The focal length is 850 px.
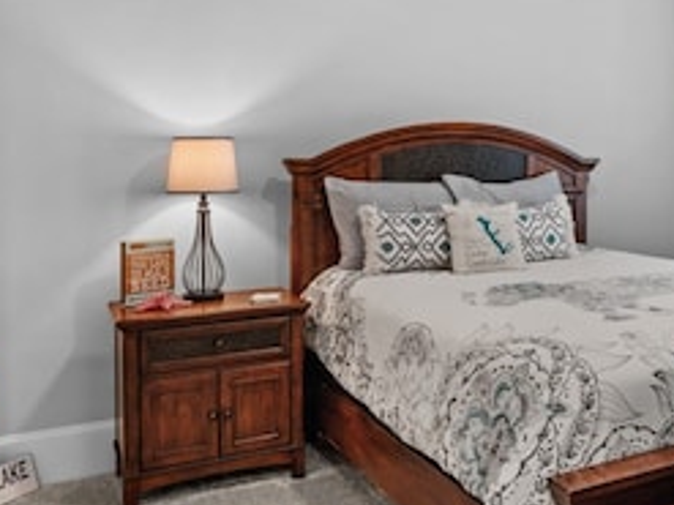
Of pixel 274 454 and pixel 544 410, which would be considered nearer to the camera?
pixel 544 410

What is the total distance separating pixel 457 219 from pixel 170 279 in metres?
1.17

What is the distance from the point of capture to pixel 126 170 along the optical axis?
11.9ft

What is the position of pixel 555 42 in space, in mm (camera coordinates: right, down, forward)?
(1183, -1139, 4377)

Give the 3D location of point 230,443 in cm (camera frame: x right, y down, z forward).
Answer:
(-36, 67, 335)

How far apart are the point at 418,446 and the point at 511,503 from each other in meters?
0.63

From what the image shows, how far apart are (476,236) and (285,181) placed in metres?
0.91

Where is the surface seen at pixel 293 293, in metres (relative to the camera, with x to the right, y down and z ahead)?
(-0.16, 0.16, 3.77)

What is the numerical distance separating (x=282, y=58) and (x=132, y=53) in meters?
0.62

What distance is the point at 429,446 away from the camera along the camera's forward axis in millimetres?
2494

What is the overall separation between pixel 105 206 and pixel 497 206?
5.25ft

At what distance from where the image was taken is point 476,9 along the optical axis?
164 inches

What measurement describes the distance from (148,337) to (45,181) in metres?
0.80

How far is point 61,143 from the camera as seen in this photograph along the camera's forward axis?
11.5 ft

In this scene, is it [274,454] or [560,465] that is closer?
[560,465]

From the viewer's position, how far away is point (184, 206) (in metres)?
3.70

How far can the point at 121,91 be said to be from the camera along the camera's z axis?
357 cm

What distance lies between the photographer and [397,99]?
404cm

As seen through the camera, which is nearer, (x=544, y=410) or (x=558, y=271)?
(x=544, y=410)

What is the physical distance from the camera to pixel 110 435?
146 inches

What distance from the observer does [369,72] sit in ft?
13.0
